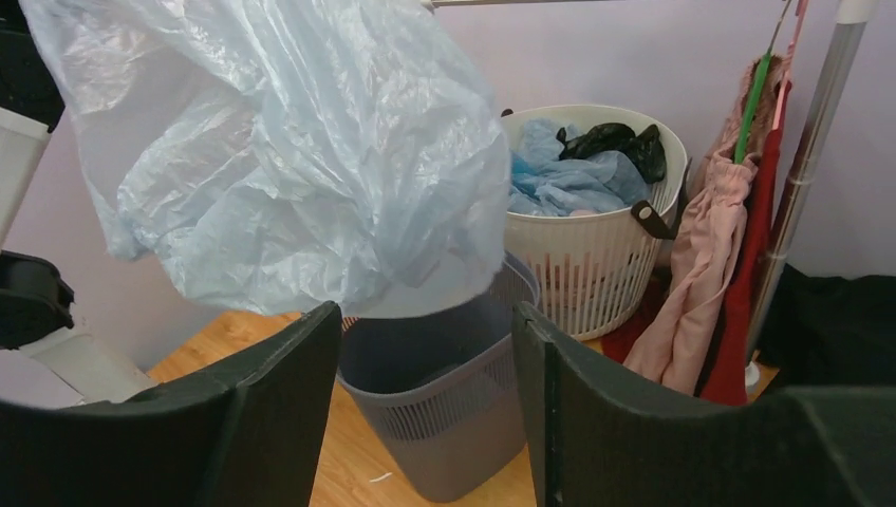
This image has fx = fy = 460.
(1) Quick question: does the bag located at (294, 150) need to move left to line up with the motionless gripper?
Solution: No
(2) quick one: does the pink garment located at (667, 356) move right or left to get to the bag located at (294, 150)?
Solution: left
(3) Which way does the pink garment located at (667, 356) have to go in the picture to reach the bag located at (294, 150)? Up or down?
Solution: up
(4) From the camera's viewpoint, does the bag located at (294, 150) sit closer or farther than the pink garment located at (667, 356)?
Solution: closer
